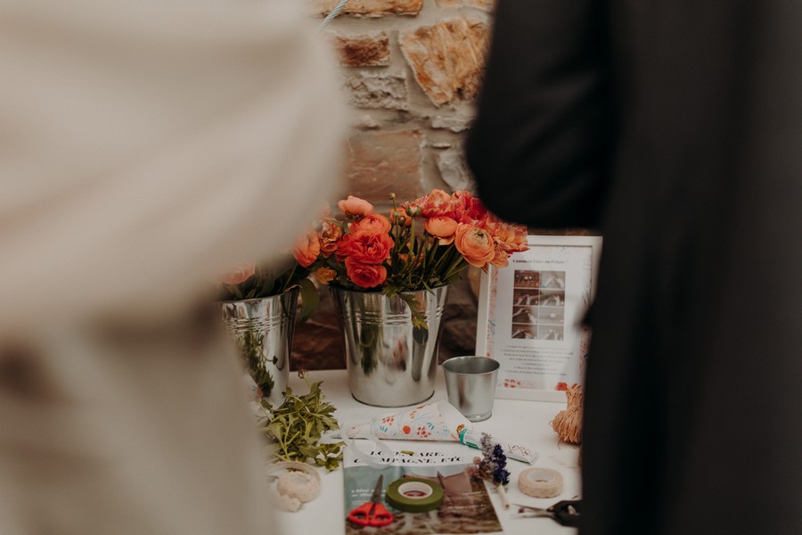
Which lies at a shorter distance from the camera: the coral flower bouquet or the scissors at (555, 512)? Answer: scissors
is the leafy green sprig on table thinner than 0.093 metres across
True or false? Answer: False.
Check whether the silver bucket at (389, 345) measures more than 0.3 metres from side to side. True or false? Answer: False.
Any idea how far the leafy green sprig on table at (304, 427) is from the silver bucket at (389, 345), in m? Just the number. Answer: 0.2
Quick check: width of the small metal cup, in m? Just the number. Answer: 0.1
